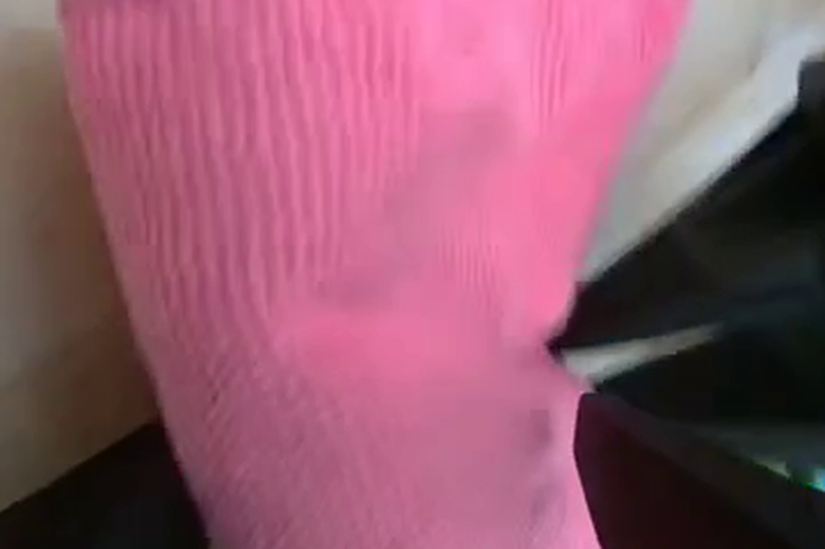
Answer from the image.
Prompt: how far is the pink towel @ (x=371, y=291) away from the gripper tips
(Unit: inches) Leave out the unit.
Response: 1.2

